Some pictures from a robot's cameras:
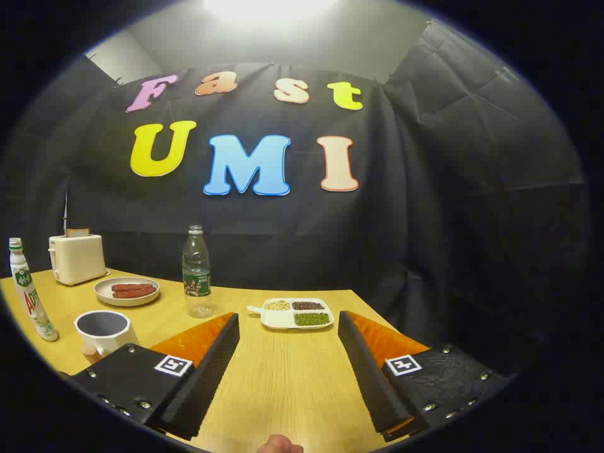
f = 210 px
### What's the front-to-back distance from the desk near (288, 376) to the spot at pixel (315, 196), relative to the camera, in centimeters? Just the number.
54

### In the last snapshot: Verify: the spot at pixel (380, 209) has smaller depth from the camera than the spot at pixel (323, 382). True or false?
false

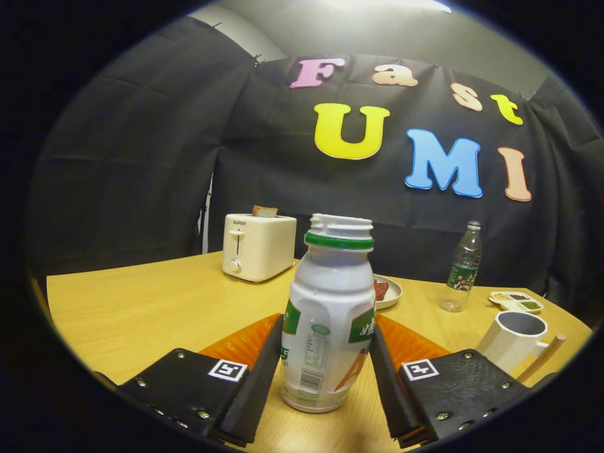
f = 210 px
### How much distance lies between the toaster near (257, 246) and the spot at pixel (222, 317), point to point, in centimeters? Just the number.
19

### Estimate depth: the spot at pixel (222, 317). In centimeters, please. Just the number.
27

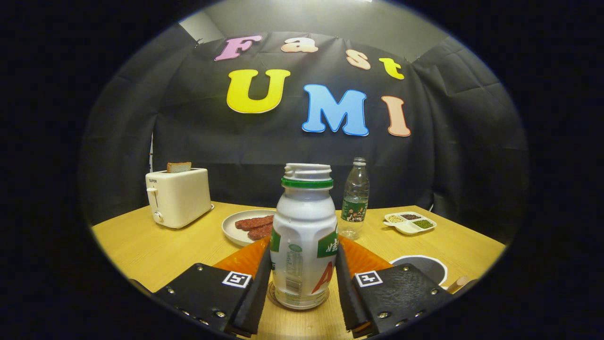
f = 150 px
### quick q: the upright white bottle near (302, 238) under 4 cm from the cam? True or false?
false

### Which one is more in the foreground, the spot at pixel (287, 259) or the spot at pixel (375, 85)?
spot at pixel (287, 259)

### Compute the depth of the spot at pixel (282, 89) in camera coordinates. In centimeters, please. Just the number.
58

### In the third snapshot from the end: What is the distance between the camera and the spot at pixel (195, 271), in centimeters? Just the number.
38

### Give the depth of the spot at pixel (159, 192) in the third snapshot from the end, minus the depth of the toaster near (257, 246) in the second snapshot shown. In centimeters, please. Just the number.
24

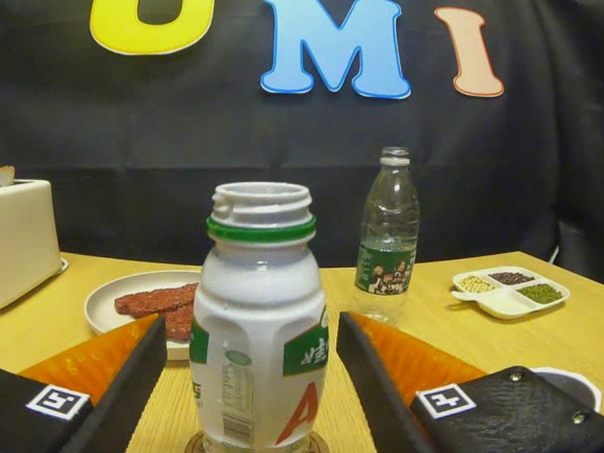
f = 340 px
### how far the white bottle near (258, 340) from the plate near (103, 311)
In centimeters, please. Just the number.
28

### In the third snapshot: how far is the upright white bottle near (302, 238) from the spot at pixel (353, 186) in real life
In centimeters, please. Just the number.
27

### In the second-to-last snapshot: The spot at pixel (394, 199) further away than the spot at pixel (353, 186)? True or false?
true

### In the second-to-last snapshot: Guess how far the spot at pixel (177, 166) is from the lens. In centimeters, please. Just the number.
33

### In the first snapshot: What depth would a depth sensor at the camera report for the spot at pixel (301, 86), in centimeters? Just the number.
72

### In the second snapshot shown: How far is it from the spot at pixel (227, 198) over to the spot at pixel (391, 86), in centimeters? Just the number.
93

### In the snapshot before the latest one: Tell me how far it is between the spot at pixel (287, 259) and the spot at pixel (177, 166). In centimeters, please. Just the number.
44

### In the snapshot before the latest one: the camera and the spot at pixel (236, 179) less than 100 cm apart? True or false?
true

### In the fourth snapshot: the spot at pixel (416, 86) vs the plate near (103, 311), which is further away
spot at pixel (416, 86)

